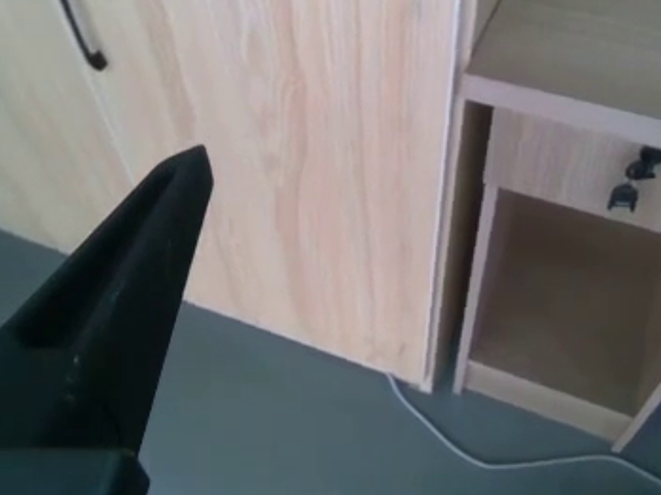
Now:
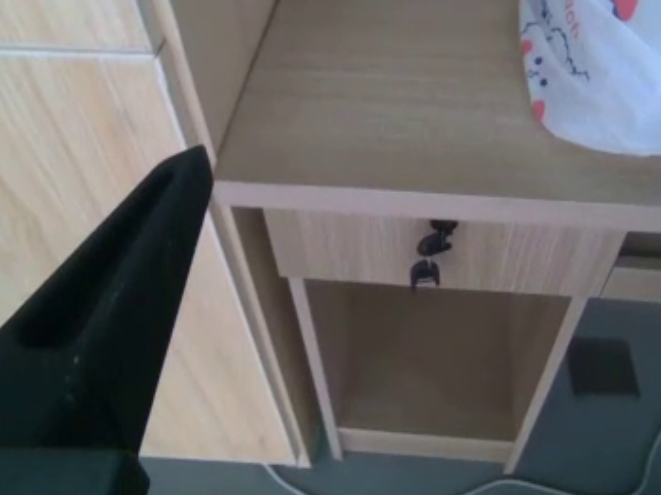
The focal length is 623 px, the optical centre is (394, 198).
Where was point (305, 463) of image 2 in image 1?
[428, 387]
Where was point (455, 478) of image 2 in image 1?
[563, 441]
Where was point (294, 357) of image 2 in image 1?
[454, 275]
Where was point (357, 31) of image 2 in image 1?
out of view
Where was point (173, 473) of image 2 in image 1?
[310, 364]
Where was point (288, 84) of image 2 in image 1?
[533, 14]
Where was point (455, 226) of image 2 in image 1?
out of view
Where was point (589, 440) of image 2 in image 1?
out of view
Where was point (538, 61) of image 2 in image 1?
out of view
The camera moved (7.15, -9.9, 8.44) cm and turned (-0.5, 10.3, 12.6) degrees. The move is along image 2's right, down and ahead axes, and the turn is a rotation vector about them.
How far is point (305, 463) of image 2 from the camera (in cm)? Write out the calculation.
Match in image 1: (428, 387)
Lens distortion: small
With the camera's turn undone = (428, 387) rotated by (0.5, -10.3, -12.6) degrees = (356, 382)
Disparity in y = 382 − 463 = -81 px
Pixels from centre = 382 − 198 = 184 px
Depth = (focal length × move down − pixels from centre × move ahead) / disparity = (623 × (-9.9) − 184 × 8.44) / (-81) = (-6167.7 − 1552.96) / (-81) = -7720.66 / (-81) = 95.3 cm
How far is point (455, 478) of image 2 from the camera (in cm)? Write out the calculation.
Match in image 1: (563, 441)
Lens distortion: small
With the camera's turn undone = (563, 441) rotated by (0.5, -10.3, -12.6) degrees = (493, 397)
Disparity in y = 397 − 478 = -81 px
Pixels from centre = 397 − 198 = 199 px
Depth = (focal length × move down − pixels from centre × move ahead) / disparity = (623 × (-9.9) − 199 × 8.44) / (-81) = (-6167.7 − 1679.56) / (-81) = -7847.26 / (-81) = 96.9 cm
